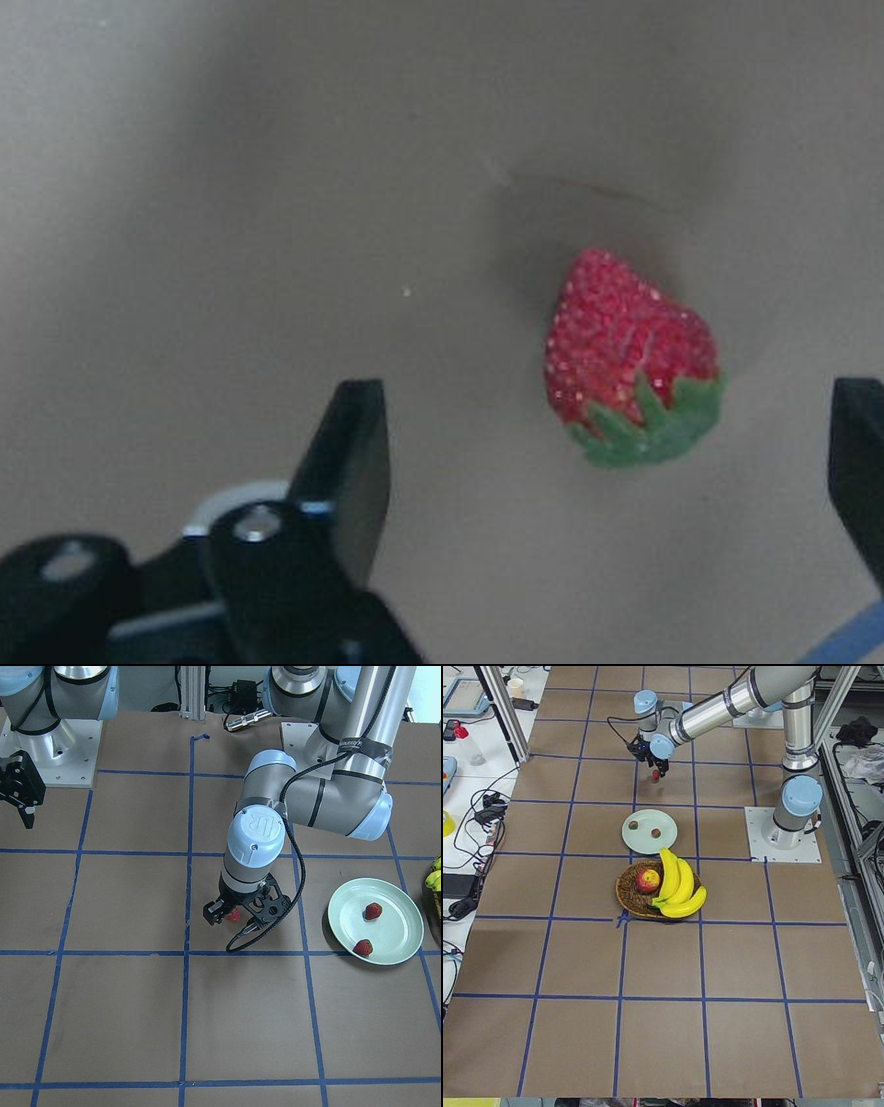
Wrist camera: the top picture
1. Teleop here, how wide is the small red green-capped strawberry located at (627, 360) so I can set the jaws?
About 3.4 centimeters, judging by the image.
